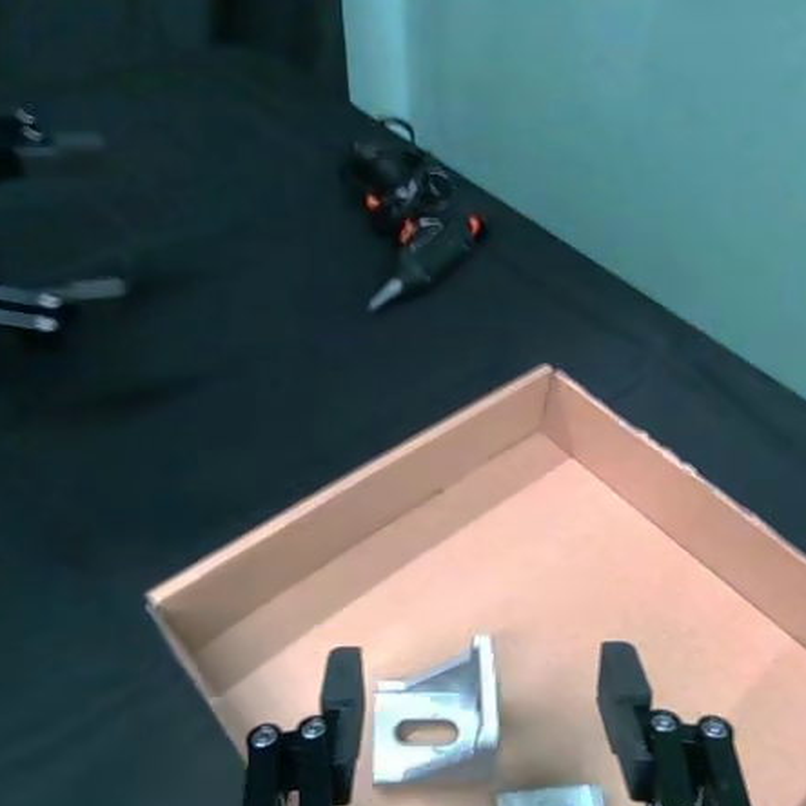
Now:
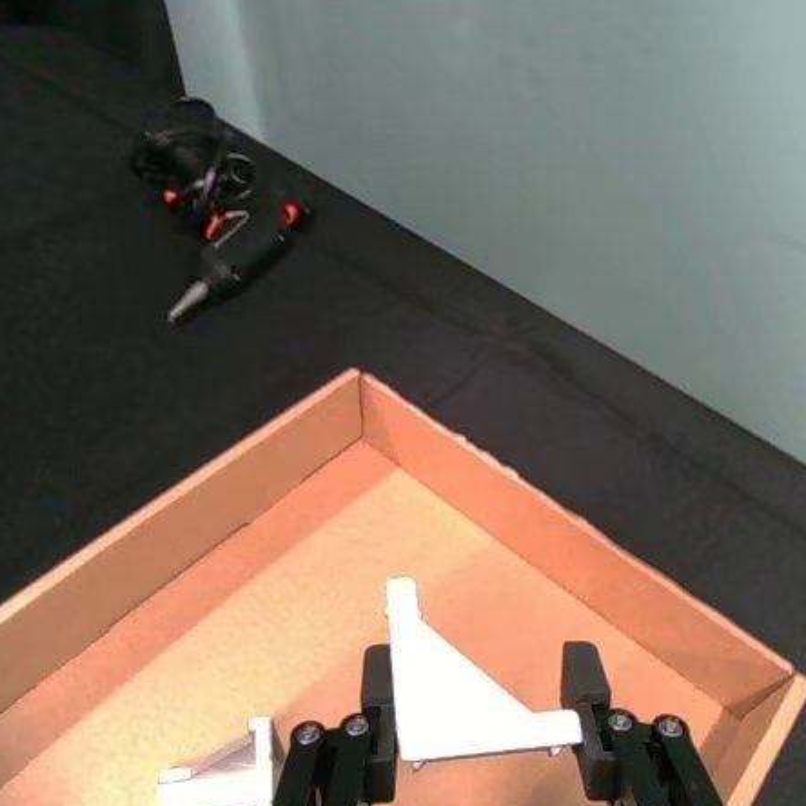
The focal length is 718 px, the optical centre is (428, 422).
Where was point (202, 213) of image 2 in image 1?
[398, 219]
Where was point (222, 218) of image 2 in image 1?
[416, 225]
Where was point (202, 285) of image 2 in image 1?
[398, 282]
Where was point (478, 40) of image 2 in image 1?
[639, 77]
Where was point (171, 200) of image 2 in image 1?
[373, 206]
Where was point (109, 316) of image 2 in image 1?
[316, 302]
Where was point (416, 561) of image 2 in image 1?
[589, 540]
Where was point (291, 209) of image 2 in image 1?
[474, 222]
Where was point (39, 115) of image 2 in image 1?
[247, 122]
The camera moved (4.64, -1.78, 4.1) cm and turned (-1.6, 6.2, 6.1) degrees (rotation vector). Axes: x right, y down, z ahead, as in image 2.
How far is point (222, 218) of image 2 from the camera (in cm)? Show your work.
In image 1: (416, 225)
Lens distortion: small
With the camera's turn undone = (416, 225) rotated by (1.6, -6.2, -6.1) degrees = (315, 208)
Parallax in x = 315 − 222 = 93 px
Pixels from centre = 315 − 428 = -113 px
Depth = (focal length × move right − pixels from centre × move ahead) ÷ parallax = (718 × 4.64 − (-113) × 4.1) ÷ 93 = (3331.52 − (-463.3)) ÷ 93 = 3794.82 ÷ 93 = 40.8 cm
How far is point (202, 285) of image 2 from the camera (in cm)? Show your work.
In image 1: (398, 282)
Lens distortion: small
With the camera's turn undone = (398, 282) rotated by (1.6, -6.2, -6.1) degrees = (303, 268)
Parallax in x = 303 − 202 = 101 px
Pixels from centre = 303 − 428 = -125 px
Depth = (focal length × move right − pixels from centre × move ahead) ÷ parallax = (718 × 4.64 − (-125) × 4.1) ÷ 101 = (3331.52 − (-512.5)) ÷ 101 = 3844.02 ÷ 101 = 38.1 cm
